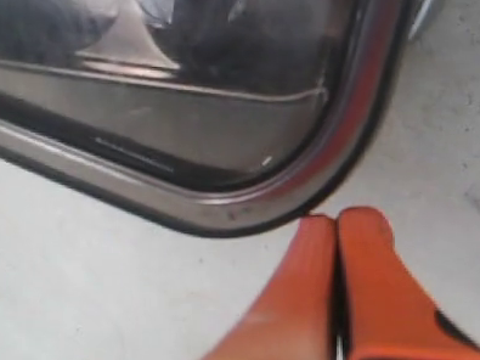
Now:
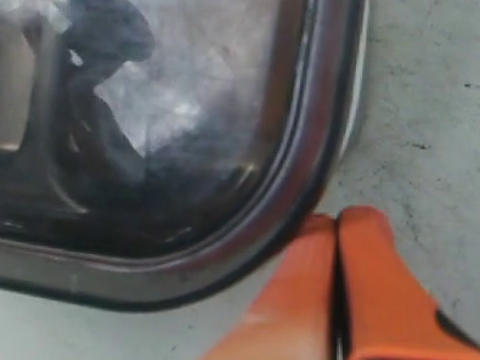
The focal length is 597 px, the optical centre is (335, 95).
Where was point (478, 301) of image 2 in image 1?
out of view
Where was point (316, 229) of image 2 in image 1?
on the gripper
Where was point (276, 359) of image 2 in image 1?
on the gripper
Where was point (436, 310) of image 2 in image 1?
on the gripper
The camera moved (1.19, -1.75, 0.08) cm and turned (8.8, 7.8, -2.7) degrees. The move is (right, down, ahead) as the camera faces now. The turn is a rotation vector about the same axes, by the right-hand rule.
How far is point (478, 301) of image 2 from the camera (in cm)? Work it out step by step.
Match in image 1: out of view, so can't triangulate
Estimated depth ≈ 17.1 cm
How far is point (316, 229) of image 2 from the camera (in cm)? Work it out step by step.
Match in image 1: it moves with the camera, so can't triangulate
Estimated depth ≈ 10.7 cm
